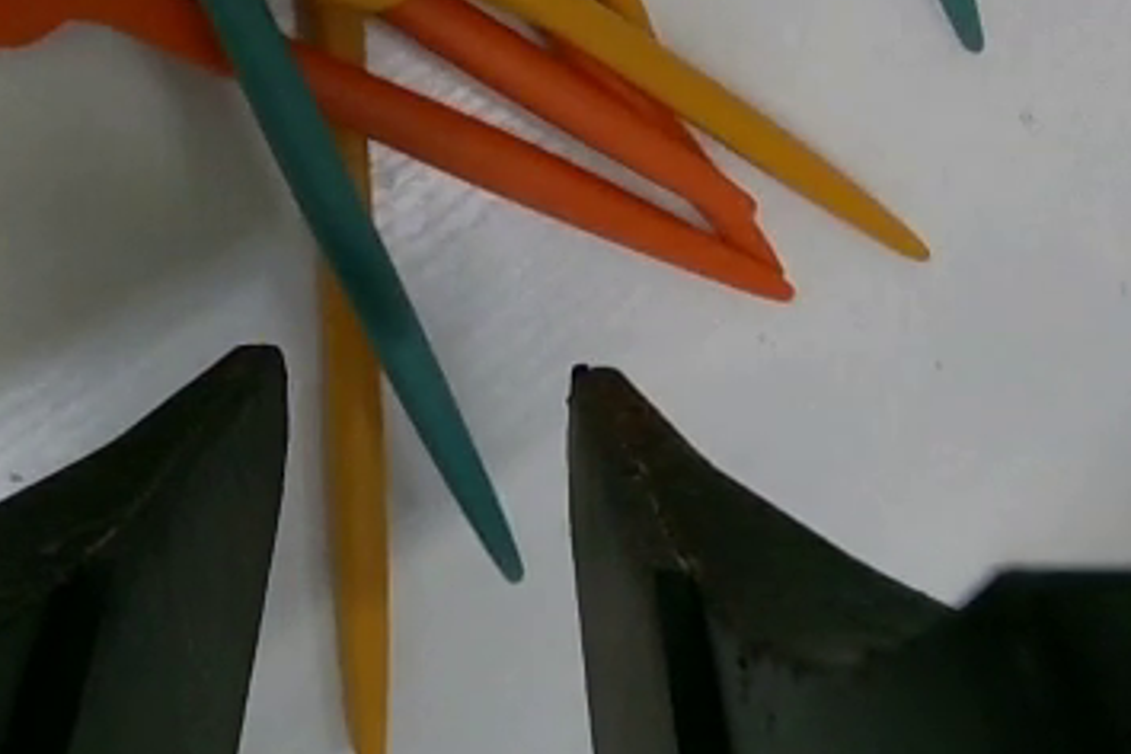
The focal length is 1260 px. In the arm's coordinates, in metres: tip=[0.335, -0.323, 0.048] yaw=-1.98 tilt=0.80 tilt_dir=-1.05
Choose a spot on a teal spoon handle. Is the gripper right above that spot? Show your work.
Teal spoon handle: at (298, 151)
Where the gripper would land: (310, 309)
Error right in the image ~ -0.006 m
Error up in the image ~ 0.025 m
Image right, in the arm's axes = (cos(yaw), sin(yaw)) = (cos(-1.98), sin(-1.98)) = (-0.398, -0.917)
Image up, in the arm's axes = (-sin(yaw), cos(yaw)) = (0.917, -0.398)
Move = error right * image right + error up * image up = -0.006 * (-0.398, -0.917) + 0.025 * (0.917, -0.398) = (0.025, -0.004) m
New position = tip + move = (0.335, -0.323) + (0.025, -0.004) = (0.360, -0.327) m
Distance to move = sqrt(0.025**2 + (-0.004)**2) = 0.025 m
Lined up (within 0.02 m)? 0.025 >= 0.02, so no
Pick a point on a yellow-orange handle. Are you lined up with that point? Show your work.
Yellow-orange handle: at (356, 522)
Where the gripper would land: (310, 309)
Error right in the image ~ 0.007 m
Error up in the image ~ -0.035 m
Image right, in the arm's axes = (cos(yaw), sin(yaw)) = (cos(-1.98), sin(-1.98)) = (-0.398, -0.917)
Image up, in the arm's axes = (-sin(yaw), cos(yaw)) = (0.917, -0.398)
Move = error right * image right + error up * image up = 0.007 * (-0.398, -0.917) + (-0.035) * (0.917, -0.398) = (-0.035, 0.008) m
New position = tip + move = (0.335, -0.323) + (-0.035, 0.008) = (0.300, -0.315) m
Distance to move = sqrt((-0.035)**2 + 0.008**2) = 0.036 m
Lined up (within 0.02 m)? 0.036 >= 0.02, so no
